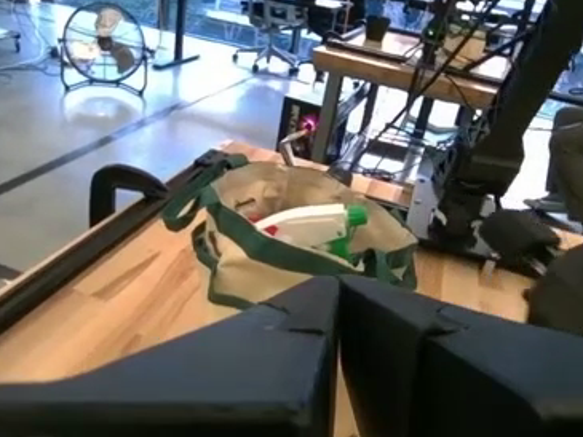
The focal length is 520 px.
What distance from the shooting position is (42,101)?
11.603 feet

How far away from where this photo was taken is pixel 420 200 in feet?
2.499

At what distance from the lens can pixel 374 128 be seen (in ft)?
10.560

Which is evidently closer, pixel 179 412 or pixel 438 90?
pixel 179 412

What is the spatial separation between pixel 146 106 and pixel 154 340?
3566mm

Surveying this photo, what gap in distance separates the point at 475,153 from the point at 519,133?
57mm

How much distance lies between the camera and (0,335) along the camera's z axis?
43.4cm

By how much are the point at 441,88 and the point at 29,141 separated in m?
2.311

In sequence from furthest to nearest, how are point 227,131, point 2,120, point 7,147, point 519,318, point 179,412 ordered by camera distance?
point 227,131, point 2,120, point 7,147, point 519,318, point 179,412

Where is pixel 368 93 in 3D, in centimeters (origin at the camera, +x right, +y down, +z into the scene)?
(44.5, -73.0, 300.1)

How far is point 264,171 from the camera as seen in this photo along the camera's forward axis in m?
0.486

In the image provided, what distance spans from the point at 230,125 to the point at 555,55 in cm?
327.7

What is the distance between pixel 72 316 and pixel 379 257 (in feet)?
0.945

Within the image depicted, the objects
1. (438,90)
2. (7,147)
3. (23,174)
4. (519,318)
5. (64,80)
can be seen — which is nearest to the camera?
(519,318)

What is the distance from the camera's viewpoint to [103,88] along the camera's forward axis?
13.063ft

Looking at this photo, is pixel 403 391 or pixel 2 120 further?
pixel 2 120

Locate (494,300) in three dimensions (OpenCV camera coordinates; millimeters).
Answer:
(239, 97, 609)

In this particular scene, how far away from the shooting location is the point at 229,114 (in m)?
3.887

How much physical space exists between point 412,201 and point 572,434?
2.420 ft

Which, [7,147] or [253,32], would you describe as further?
[253,32]

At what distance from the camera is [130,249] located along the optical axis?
57.8 centimetres

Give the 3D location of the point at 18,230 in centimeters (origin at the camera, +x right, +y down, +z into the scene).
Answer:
(-113.5, 4.9, 213.6)

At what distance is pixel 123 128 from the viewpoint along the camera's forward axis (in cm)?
333.5
